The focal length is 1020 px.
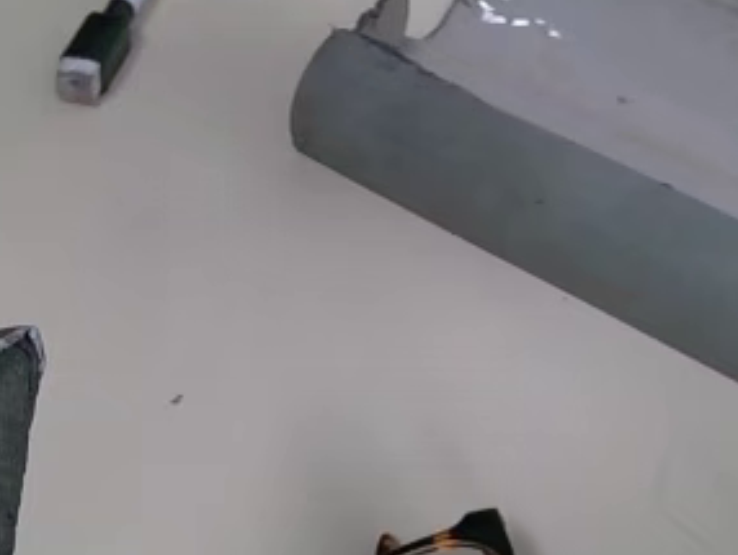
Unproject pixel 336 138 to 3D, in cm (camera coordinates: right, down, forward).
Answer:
(-0.8, -3.5, 26.0)

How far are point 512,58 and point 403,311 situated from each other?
10.9 cm

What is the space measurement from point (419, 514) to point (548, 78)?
0.510 feet

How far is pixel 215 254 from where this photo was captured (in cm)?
24.1

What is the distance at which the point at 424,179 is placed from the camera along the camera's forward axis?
0.829ft

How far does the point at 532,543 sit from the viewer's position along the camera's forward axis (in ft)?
0.653

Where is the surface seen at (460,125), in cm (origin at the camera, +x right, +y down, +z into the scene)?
(2.1, -3.6, 24.2)

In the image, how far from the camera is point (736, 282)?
0.233 metres

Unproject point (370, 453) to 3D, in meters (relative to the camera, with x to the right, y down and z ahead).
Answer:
(0.000, 0.036, 0.208)

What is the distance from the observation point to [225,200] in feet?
0.835

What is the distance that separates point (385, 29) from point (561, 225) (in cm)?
7.7

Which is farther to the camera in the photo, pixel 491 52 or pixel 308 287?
pixel 491 52

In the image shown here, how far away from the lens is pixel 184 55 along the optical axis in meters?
0.291

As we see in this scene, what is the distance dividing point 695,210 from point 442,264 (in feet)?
0.192

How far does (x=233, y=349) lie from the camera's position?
8.74 inches

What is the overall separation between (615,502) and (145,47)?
0.179 m

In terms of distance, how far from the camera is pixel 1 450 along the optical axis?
0.283ft

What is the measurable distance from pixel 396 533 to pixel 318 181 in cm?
10.2

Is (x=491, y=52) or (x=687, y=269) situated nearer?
(x=687, y=269)

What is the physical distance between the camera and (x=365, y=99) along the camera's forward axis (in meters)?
0.251
